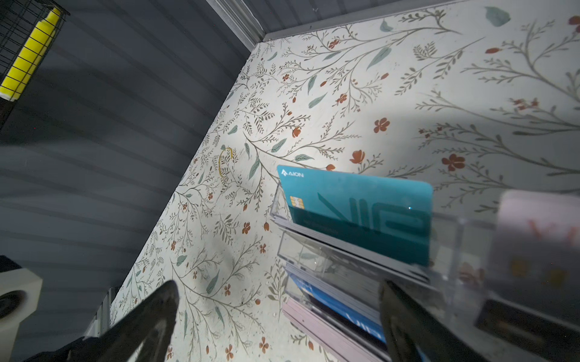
Query: Estimate, in the real 3D scene, the distance from the spot at pixel (x=63, y=33) to the spot at pixel (x=157, y=94). Say it as you would aloud.
Result: Sixteen centimetres.
Query: Estimate, in the real 3D scene, the distance from the spot at pixel (x=513, y=21) to the teal card located at (x=361, y=213). Say it as you would aloud.
Result: Twenty-three centimetres.
Query: Estimate, in the real 3D scene, the distance from the spot at pixel (x=106, y=200) to the spot at pixel (x=497, y=131). Say it as you would aloud.
Result: Sixty-six centimetres.
Query: Estimate, in the real 3D scene, the distance from the spot at pixel (x=338, y=192) to the spot at pixel (x=83, y=220). Say it as you would aloud.
Result: Fifty-nine centimetres.
